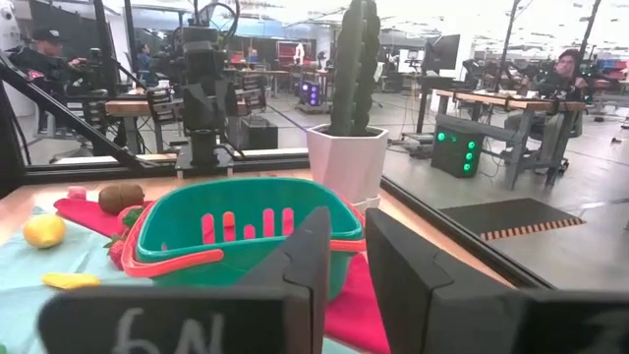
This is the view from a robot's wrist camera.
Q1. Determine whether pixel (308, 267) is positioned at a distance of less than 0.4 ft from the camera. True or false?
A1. true

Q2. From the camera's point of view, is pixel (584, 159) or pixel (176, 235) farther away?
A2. pixel (584, 159)

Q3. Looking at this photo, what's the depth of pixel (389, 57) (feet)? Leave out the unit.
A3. 14.6

